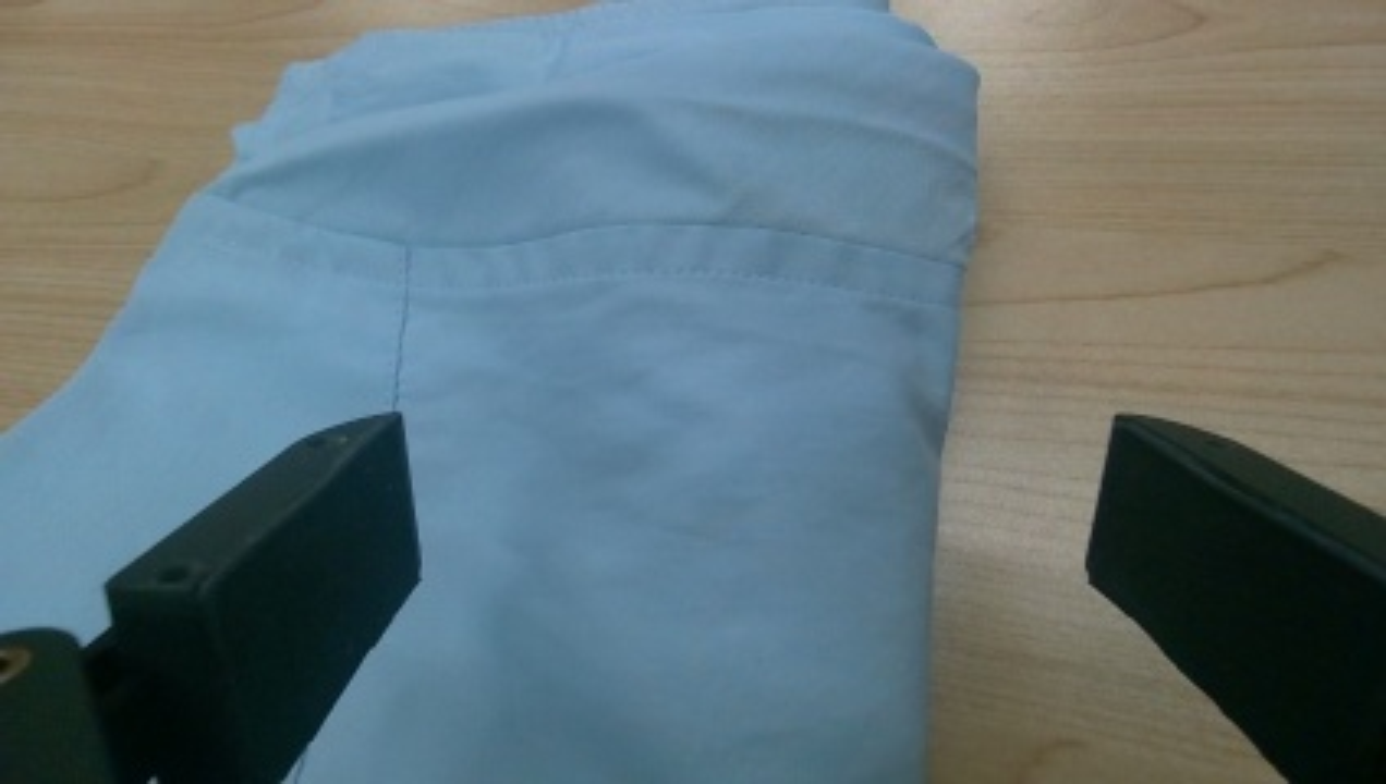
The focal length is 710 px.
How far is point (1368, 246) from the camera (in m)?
0.14
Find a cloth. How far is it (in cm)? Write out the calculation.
Pixel: (580, 233)
Opposite edges: (57, 392), (949, 392)
Span in pixels = 949 - 57 = 892 px
Physical span ≈ 15.5 cm
Distance = focal length · physical span / span in pixels = 710 · 15.5 / 892 = 12.3 cm
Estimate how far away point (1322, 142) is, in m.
0.15
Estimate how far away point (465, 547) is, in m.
0.11
